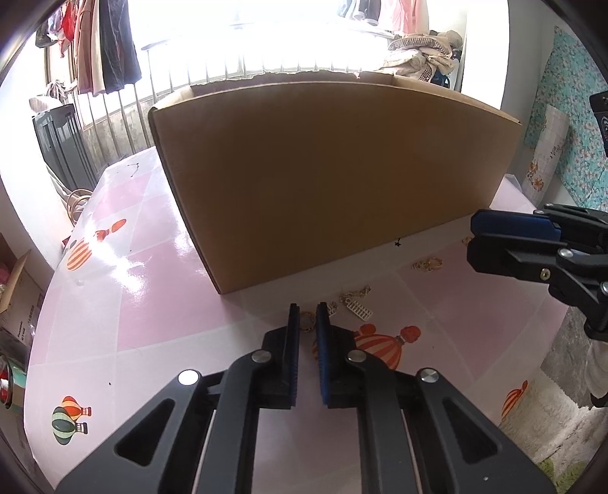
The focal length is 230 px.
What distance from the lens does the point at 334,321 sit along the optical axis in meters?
0.125

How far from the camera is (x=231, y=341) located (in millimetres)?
118

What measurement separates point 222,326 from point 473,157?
8.26 inches

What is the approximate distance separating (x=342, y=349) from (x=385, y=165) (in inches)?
3.64

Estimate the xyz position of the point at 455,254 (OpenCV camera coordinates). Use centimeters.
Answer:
(12.0, -0.2, 15.8)

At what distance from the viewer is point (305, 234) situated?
0.127 meters

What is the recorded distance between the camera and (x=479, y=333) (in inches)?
4.35

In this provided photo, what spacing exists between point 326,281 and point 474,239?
0.090 m

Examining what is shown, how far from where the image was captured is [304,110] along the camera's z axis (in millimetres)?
77

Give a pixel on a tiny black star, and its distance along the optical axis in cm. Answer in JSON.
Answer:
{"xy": [398, 244], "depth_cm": 16.7}

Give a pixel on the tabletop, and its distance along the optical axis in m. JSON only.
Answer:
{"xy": [144, 303], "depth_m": 0.133}

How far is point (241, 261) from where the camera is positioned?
4.88 inches

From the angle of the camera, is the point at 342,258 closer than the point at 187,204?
No

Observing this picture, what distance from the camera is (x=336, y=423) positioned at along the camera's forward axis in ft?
0.284

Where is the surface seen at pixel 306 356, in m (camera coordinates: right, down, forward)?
(0.001, 0.050, 0.111)

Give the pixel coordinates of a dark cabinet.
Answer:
[62,148]

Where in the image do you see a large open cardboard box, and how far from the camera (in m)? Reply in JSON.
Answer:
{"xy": [334, 182], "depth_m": 0.109}

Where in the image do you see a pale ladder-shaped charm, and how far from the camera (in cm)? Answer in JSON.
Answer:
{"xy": [357, 309], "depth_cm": 13.0}

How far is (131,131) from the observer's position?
1.306m

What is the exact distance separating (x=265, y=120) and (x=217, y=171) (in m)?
0.027

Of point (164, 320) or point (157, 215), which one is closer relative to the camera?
point (164, 320)

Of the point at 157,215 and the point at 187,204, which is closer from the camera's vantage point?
the point at 187,204
